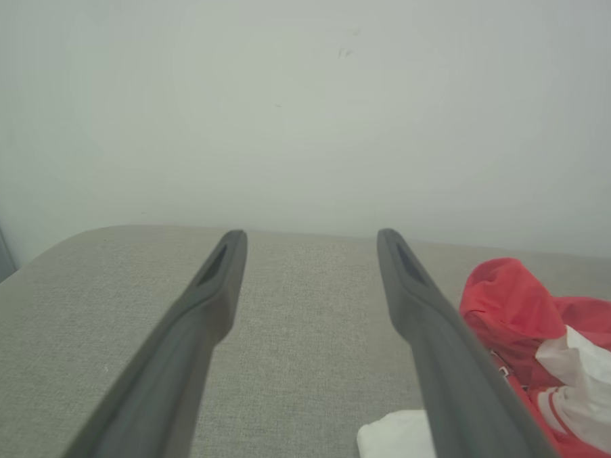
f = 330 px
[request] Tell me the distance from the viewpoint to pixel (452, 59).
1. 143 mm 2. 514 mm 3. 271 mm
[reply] 2.
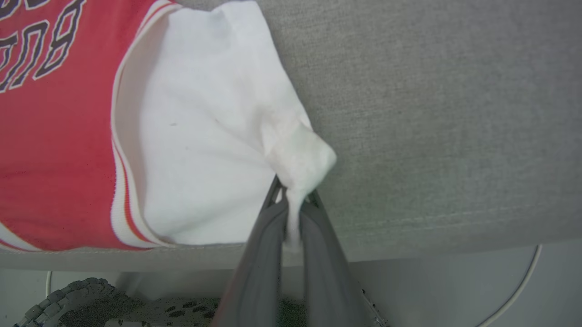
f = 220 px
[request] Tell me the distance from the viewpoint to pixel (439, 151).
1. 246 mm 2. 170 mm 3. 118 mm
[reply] 3.
